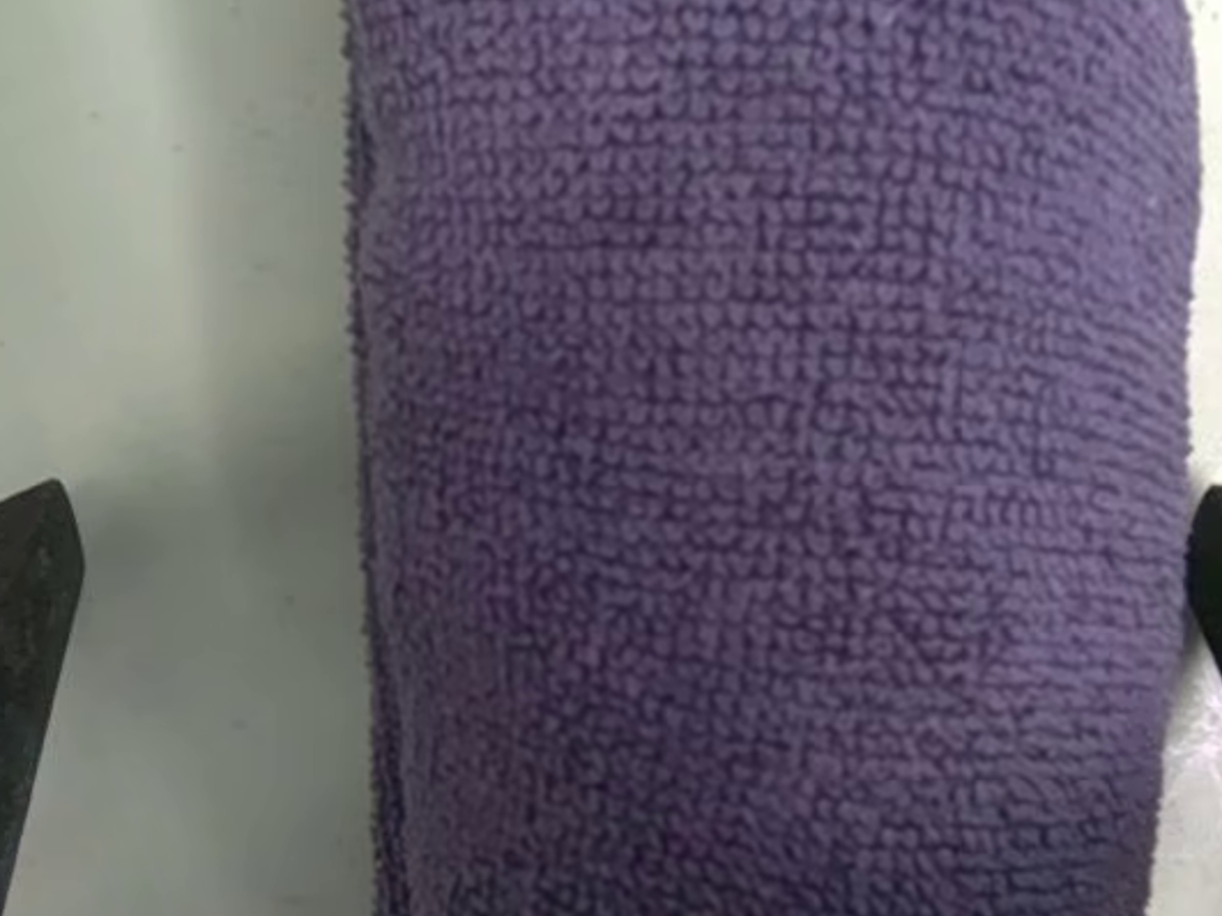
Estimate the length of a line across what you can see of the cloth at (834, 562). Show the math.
True span: about 5.2 cm
Edges: (367, 562), (1179, 562)
Span in the image = 1179 - 367 = 812 px
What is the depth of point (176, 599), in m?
0.13
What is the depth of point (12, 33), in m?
0.13
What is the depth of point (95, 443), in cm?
13.0
